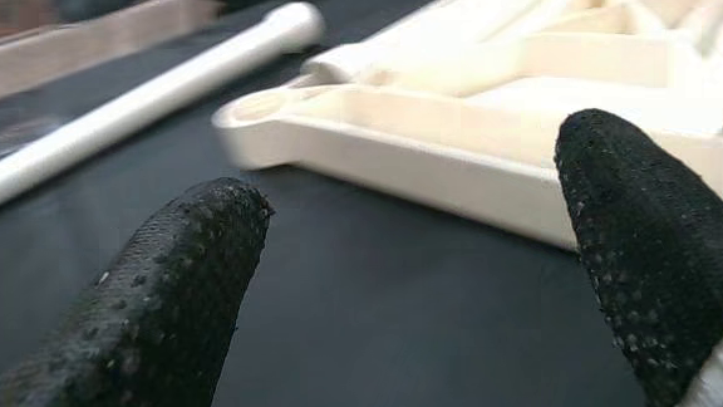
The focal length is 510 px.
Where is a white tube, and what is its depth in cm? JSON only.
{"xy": [289, 28], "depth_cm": 53.9}
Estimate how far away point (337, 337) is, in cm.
20.7
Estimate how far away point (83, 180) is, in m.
0.386
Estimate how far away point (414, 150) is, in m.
0.255
